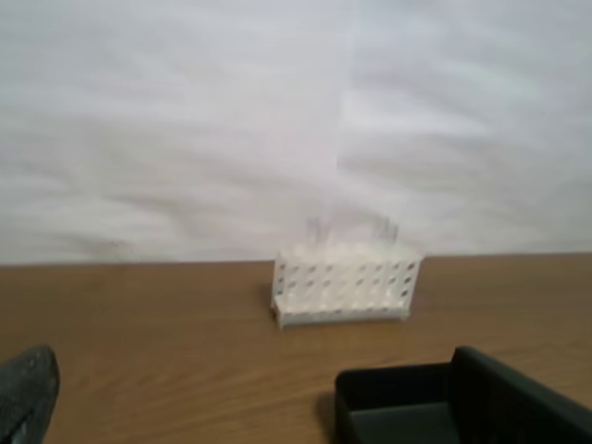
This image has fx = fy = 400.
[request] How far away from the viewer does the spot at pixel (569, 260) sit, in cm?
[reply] roughly 83 cm
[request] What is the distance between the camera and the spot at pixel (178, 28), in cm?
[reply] roughly 52 cm
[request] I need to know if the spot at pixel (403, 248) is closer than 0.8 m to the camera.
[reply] yes
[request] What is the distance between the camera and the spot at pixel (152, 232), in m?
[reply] roughly 0.61 m
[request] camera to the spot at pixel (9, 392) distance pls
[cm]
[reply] roughly 7 cm
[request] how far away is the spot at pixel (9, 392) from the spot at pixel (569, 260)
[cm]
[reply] roughly 95 cm
